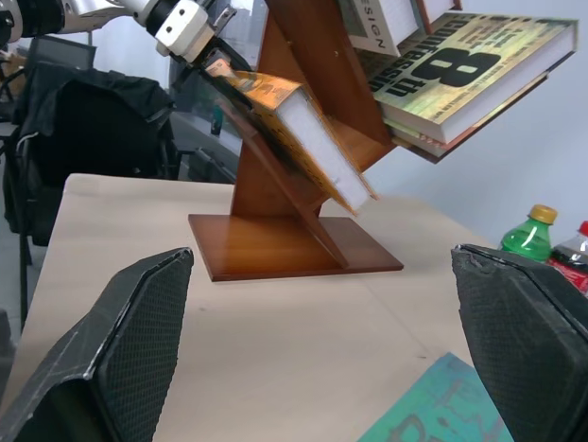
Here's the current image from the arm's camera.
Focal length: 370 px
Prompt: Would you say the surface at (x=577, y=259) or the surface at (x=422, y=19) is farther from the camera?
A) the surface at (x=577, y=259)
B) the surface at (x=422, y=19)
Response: A

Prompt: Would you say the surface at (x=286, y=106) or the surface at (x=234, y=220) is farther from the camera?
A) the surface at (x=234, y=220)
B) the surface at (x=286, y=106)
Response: A

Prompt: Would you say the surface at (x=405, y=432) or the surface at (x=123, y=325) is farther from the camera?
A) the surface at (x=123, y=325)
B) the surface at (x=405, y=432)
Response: B

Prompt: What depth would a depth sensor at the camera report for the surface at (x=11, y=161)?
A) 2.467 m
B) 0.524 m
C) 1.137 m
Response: C

